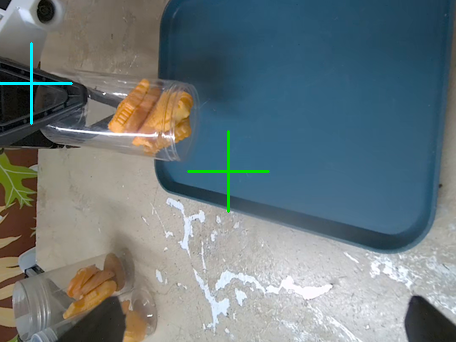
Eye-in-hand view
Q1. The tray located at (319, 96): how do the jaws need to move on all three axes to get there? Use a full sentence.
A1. Using the gripper's own axes, the move from the fingertips to the tray located at (319, 96) is 4.6 cm right, 1.8 cm up and 17.5 cm forward.

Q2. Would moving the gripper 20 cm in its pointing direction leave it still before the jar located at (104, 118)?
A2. No

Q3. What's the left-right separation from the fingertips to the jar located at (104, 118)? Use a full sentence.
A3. Laterally, the jar located at (104, 118) lies away from the gripper tips by 12.8 cm left.

